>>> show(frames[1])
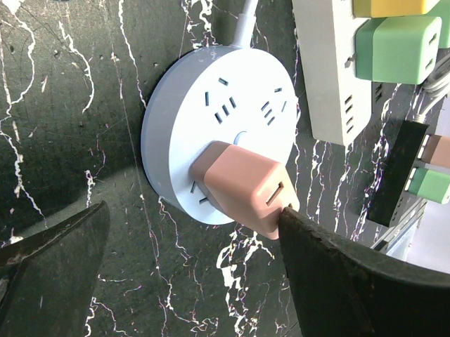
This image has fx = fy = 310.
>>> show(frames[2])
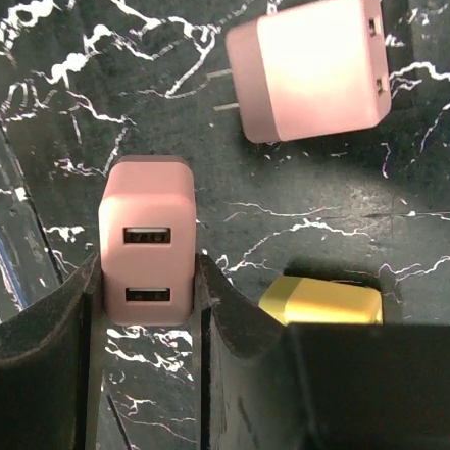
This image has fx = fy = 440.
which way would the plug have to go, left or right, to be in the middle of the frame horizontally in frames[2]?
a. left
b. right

b

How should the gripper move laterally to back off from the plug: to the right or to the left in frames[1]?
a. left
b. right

a

